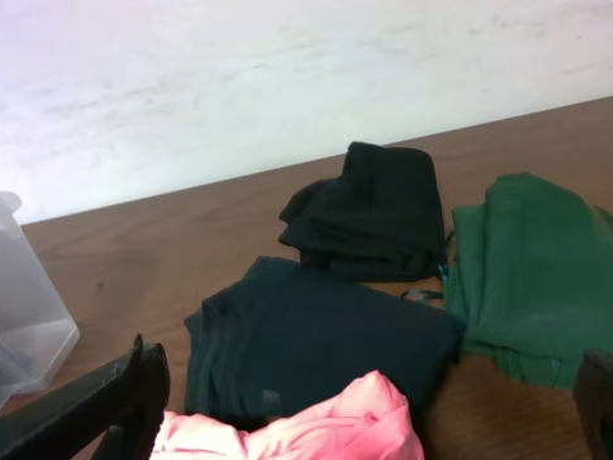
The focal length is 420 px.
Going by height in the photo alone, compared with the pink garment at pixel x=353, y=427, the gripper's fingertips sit higher.
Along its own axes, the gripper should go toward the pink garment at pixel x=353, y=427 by 0.9 cm to the left and 10.5 cm down.
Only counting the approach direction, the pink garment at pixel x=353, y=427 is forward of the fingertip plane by 7.4 cm.
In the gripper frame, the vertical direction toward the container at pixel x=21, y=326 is down.
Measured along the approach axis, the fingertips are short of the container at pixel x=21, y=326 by 18.3 cm.
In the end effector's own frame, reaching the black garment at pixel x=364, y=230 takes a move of 0.7 cm to the left, 7.4 cm down and 24.1 cm forward.
